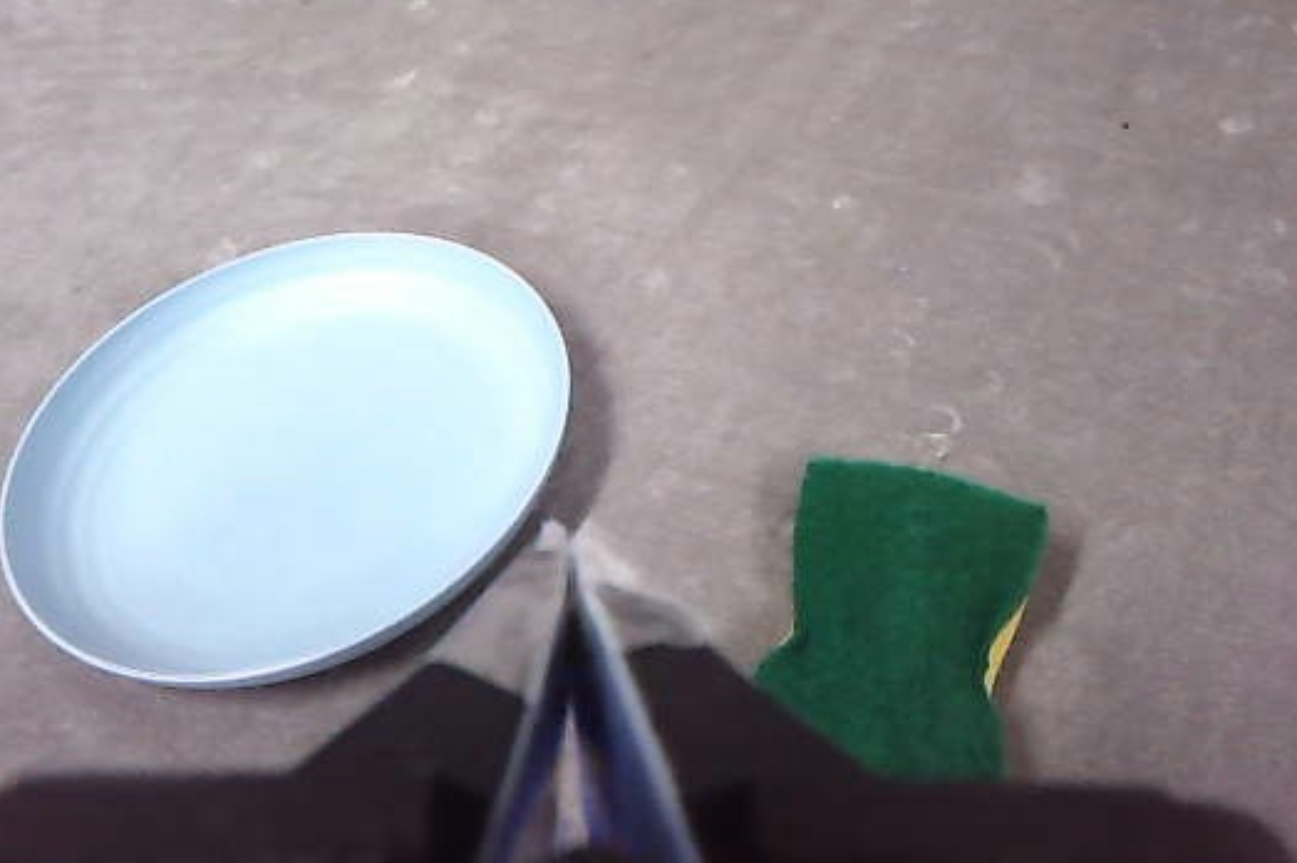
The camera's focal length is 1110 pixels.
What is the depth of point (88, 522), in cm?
39.8
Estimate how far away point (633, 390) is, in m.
0.411
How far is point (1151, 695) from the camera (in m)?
0.301
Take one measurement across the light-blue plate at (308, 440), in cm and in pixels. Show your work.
True span ≈ 19.8 cm
Opposite edges: (15, 597), (556, 326)
Apparent span = √((556 - 15)² + (597 - 326)²) = 605 px
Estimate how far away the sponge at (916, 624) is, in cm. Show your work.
True span ≈ 5.6 cm
Opposite edges: (795, 602), (1007, 641)
Apparent span = √((1007 - 795)² + (641 - 602)²) = 216 px
Depth = focal length × true span / apparent span = 1110 × 5.6 / 216 = 28.8 cm
